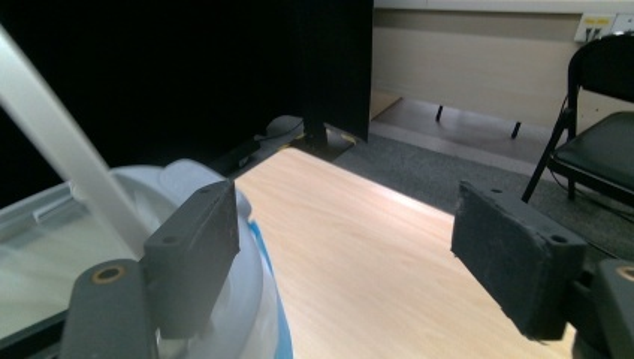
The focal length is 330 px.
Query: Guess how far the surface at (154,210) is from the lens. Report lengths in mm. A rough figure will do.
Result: 188
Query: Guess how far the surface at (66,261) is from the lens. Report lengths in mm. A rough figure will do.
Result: 205
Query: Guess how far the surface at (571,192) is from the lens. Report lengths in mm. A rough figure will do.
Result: 1305
